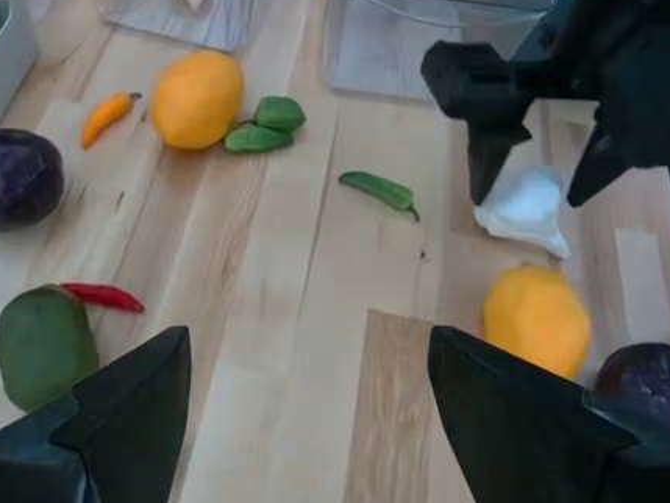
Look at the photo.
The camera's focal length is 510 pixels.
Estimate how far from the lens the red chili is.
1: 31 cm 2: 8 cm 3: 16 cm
1
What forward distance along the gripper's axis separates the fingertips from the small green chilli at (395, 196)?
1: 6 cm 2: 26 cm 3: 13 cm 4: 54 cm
2
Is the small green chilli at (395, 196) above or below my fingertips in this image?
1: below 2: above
2
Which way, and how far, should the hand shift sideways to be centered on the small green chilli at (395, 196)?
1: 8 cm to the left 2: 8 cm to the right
2
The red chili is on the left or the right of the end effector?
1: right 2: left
2
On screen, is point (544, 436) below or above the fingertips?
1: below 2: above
1
